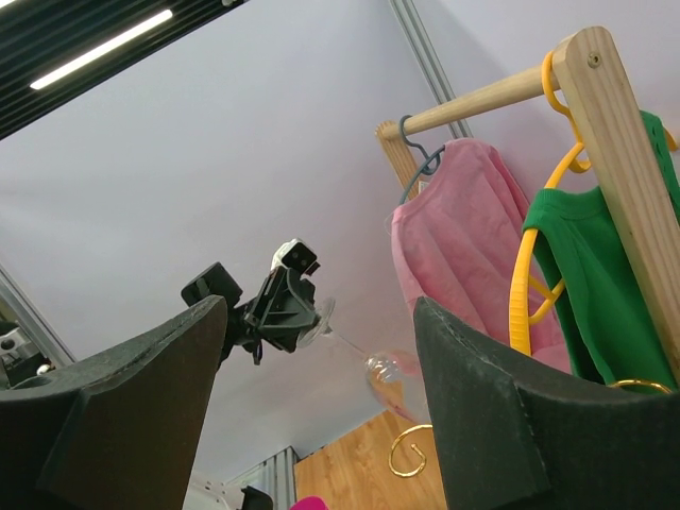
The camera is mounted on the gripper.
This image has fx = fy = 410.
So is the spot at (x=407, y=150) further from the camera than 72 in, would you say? No.
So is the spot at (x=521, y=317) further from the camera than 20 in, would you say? No.
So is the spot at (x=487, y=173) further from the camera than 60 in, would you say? No.
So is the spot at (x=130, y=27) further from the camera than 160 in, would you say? No.
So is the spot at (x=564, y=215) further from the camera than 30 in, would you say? No.
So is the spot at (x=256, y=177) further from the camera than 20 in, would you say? Yes.
